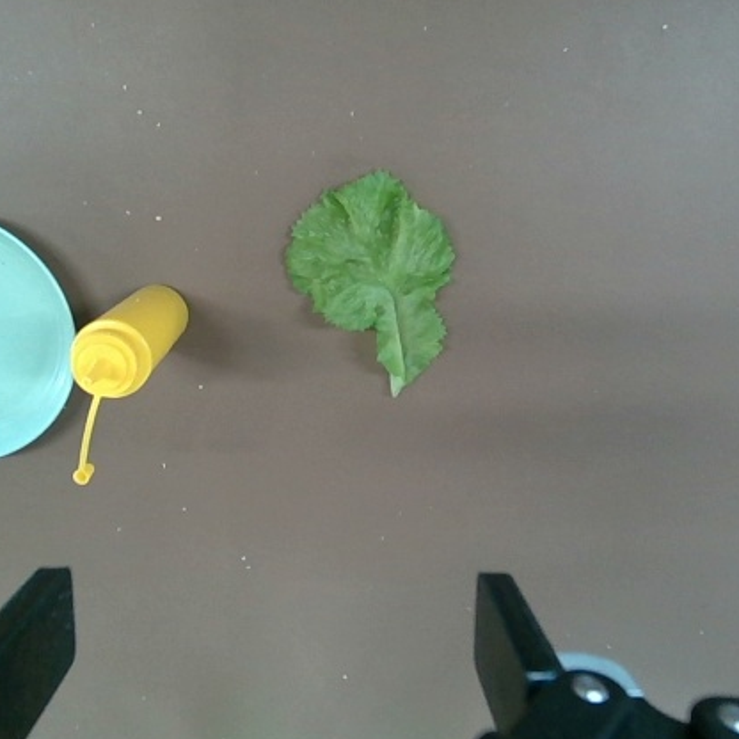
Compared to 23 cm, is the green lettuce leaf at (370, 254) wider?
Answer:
nope
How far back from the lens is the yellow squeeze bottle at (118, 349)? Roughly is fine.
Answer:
about 39 cm
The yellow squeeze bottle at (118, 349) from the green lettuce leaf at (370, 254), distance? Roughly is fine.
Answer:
about 21 cm
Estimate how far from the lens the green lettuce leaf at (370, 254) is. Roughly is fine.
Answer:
about 52 cm
